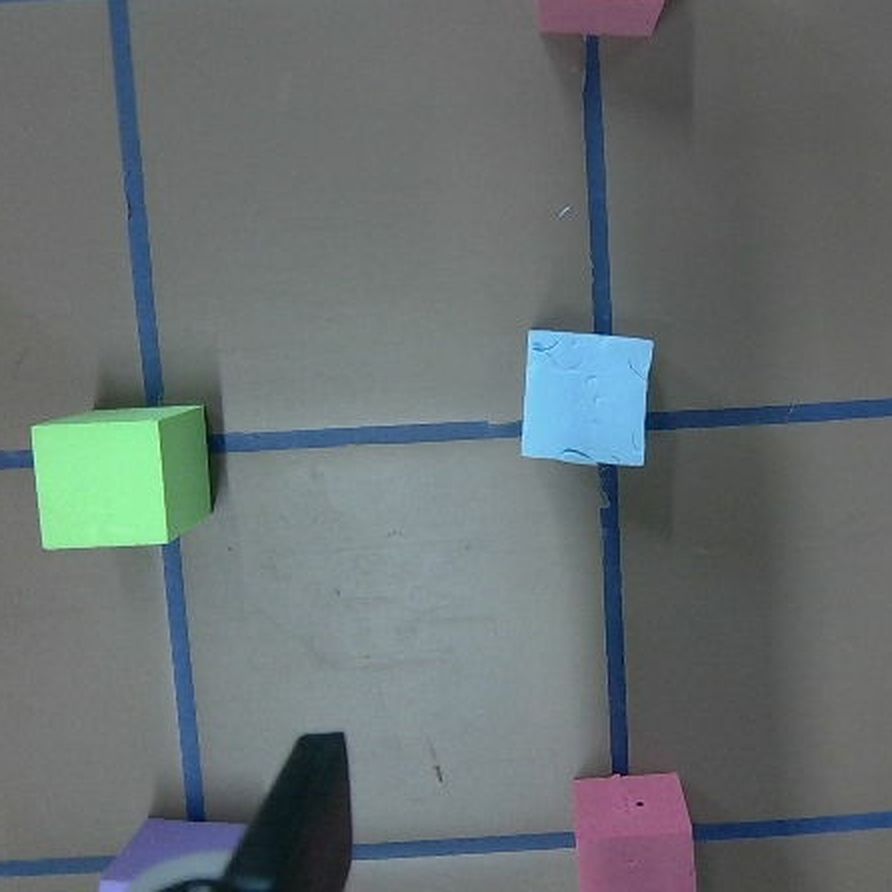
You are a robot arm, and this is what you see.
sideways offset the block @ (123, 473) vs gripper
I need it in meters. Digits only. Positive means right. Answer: -0.217
